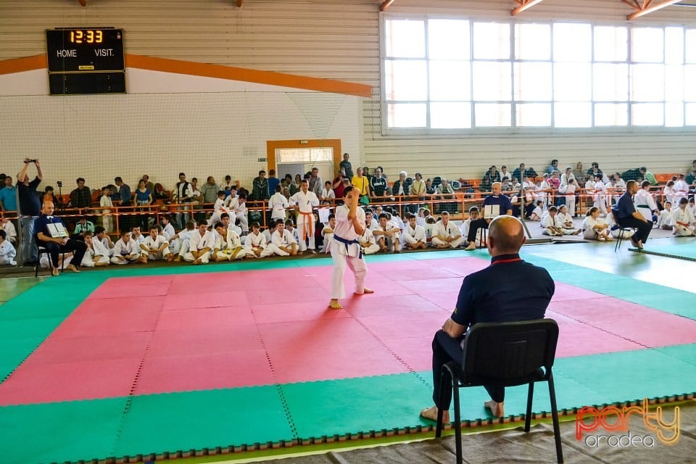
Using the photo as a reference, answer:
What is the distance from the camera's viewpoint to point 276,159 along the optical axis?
58.2ft

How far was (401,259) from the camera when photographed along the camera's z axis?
12.1 metres

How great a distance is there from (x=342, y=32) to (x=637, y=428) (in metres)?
16.3

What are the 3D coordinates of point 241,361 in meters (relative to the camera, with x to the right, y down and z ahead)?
(-1.01, 1.22, 5.62)

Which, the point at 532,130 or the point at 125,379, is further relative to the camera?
the point at 532,130

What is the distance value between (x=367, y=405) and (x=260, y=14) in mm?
15576

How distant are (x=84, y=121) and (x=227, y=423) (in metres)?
14.4

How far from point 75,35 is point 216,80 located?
3.83 meters

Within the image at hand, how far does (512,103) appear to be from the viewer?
1988cm

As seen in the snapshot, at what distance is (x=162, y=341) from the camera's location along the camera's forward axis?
6.38 metres

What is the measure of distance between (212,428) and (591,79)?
65.1 ft

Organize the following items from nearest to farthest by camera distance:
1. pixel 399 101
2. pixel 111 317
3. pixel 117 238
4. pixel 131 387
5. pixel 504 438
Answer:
1. pixel 504 438
2. pixel 131 387
3. pixel 111 317
4. pixel 117 238
5. pixel 399 101

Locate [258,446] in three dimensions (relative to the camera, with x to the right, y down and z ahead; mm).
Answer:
(-579, 1391, 3850)

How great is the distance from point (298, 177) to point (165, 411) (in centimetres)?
1213

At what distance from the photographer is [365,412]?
4.36m

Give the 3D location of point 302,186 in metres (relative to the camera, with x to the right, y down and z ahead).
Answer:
(-1.09, -1.09, 14.35)

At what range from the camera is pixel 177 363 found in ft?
18.4

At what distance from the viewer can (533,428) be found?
4.02 m

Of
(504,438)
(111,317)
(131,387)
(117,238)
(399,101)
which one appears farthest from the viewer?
(399,101)

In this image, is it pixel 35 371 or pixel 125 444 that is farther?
pixel 35 371

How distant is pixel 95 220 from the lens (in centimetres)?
1549

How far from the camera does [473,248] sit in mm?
13305
